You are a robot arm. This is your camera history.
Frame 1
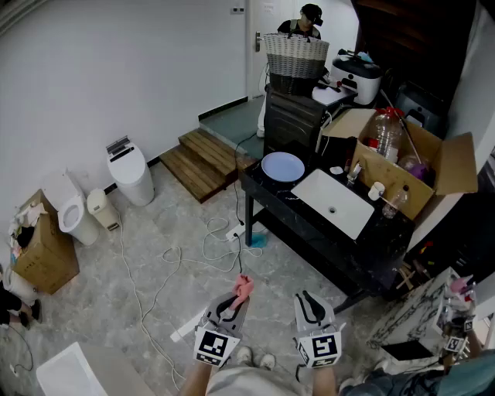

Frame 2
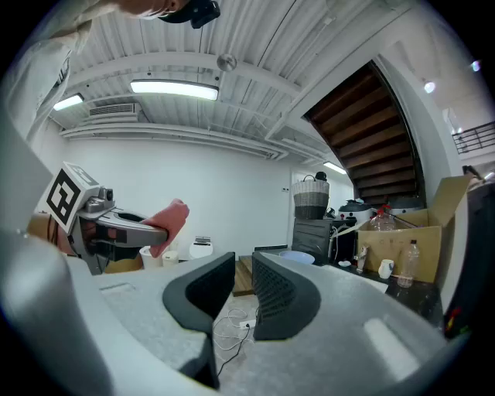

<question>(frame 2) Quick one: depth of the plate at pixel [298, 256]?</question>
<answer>0.82 m.</answer>
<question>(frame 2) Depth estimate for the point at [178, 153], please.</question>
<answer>2.16 m.</answer>
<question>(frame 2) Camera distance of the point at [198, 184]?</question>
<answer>2.25 m.</answer>
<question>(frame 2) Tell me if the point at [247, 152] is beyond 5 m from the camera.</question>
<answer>No.</answer>
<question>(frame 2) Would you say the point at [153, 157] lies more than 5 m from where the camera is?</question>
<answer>No.</answer>
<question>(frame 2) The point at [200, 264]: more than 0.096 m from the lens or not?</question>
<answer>No.</answer>
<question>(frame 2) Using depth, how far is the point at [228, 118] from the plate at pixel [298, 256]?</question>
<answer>2.44 m.</answer>
